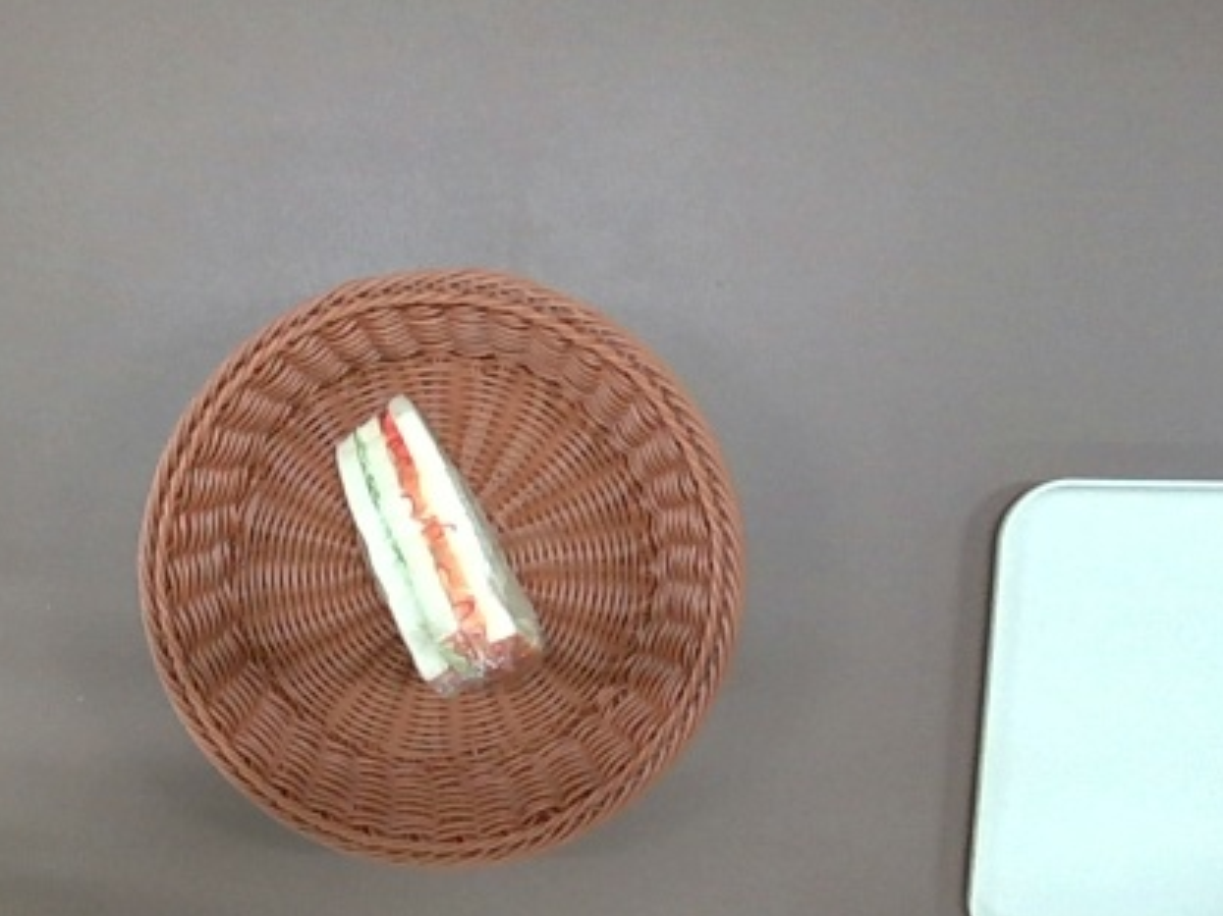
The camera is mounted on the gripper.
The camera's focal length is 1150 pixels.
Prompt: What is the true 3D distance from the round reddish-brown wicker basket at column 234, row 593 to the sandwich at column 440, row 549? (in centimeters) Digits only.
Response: 14.4

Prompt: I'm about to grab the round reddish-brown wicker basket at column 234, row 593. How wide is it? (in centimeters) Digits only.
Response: 29.3

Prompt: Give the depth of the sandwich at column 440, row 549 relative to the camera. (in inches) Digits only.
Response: 20.0

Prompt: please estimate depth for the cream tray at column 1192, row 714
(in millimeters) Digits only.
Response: 618

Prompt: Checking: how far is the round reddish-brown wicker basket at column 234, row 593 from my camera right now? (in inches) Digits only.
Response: 23.7

